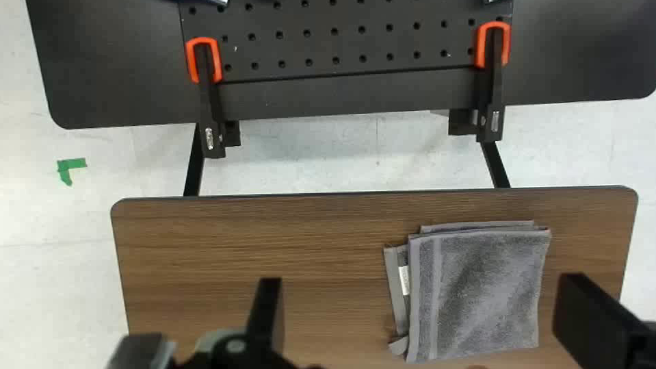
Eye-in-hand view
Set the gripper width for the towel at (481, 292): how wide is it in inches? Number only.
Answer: 6.9
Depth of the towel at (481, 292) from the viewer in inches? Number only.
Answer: 23.6
